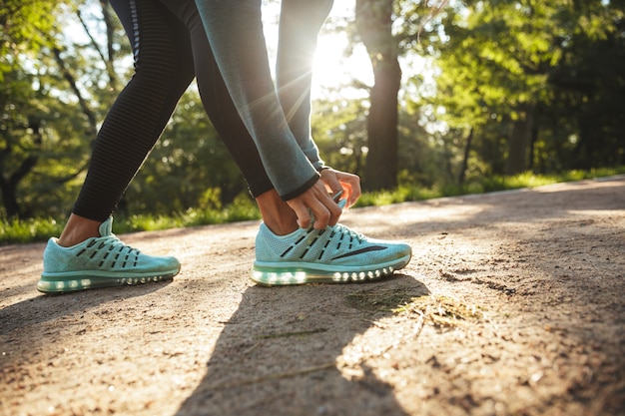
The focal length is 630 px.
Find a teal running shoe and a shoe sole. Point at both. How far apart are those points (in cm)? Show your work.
Teal running shoe: at (323, 257), depth ~ 104.5 cm
Shoe sole: at (320, 272), depth ~ 104.2 cm
Offset in the image plane ~ 2.5 cm
Depth offset = 104.5 - 104.2 = 0.3 cm
Total distance = sqrt(offset in the image plane**2 + depth offset**2) = sqrt(2.5**2 + 0.3**2) = 2.5 cm
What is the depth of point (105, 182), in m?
1.124
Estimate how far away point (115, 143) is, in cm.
112.1
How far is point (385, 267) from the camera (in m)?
1.027
